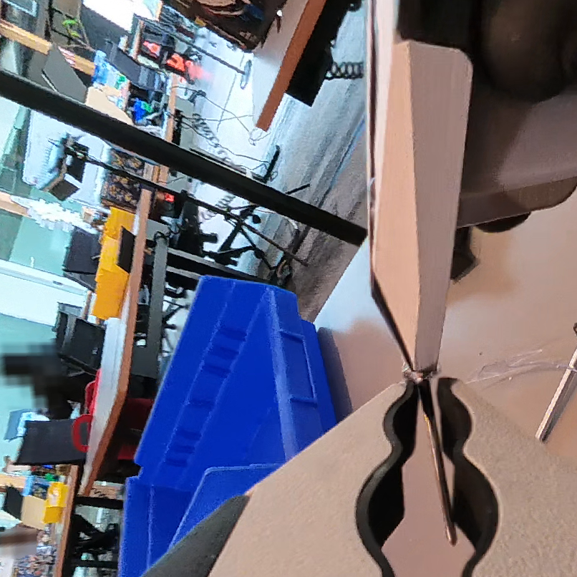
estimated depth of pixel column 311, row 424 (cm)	40.4
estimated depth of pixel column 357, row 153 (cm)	286.1
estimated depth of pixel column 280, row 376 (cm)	44.1
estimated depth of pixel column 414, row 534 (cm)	30.3
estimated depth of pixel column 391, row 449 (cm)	10.1
